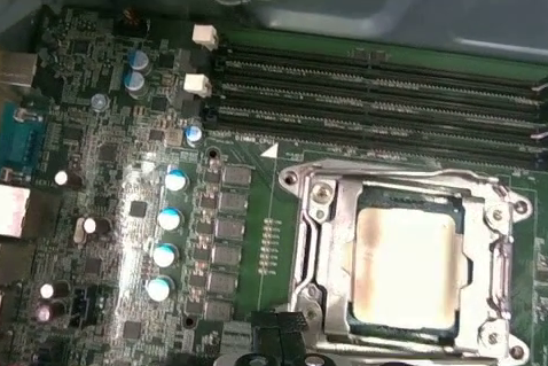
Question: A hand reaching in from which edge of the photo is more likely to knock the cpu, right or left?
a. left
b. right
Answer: b.

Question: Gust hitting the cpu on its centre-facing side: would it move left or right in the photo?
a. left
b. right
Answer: b.

